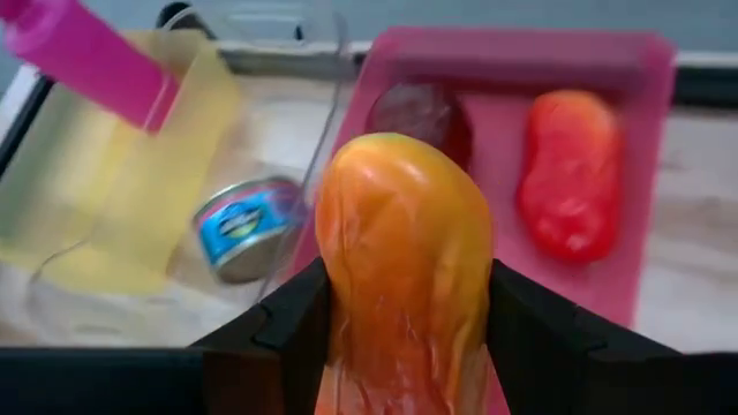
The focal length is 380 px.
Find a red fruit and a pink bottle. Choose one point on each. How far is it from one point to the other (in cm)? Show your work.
Red fruit: pixel (572, 173), depth ≈ 21.5 cm
Pink bottle: pixel (88, 58), depth ≈ 33.0 cm
Offset in the image plane ≈ 38.4 cm
Depth offset = 33.0 − 21.5 = 11.5 cm
Distance = √(offset in the image plane² + depth offset²) = √(38.4² + 11.5²) = 40.1 cm
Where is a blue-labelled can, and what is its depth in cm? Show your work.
Position in the image: (241, 225)
Edge pixels: (201, 244), (305, 216)
Size in pixels = √((305 − 201)² + (244 − 216)²) = 108 px
Actual size ≈ 7.2 cm
Distance = focal length × actual size ÷ size in pixels = 380 × 7.2 ÷ 108 = 25.3 cm
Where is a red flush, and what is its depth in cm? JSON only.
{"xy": [403, 259], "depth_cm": 8.4}
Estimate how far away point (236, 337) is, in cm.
6.1
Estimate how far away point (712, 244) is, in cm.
22.7
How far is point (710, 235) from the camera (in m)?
0.229
